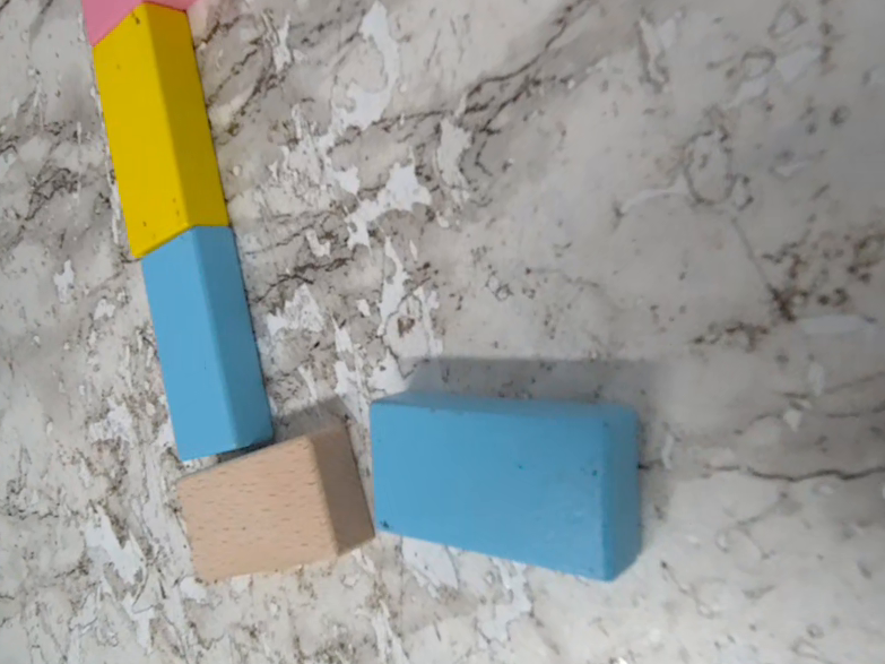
wondering how long the light blue block at 202,339 is
a: 0.017 metres
b: 0.058 metres
c: 0.031 metres
=> b
Give me the depth of the light blue block at 202,339.
a: 0.316 metres
b: 0.478 metres
c: 0.209 metres
d: 0.138 metres
=> c
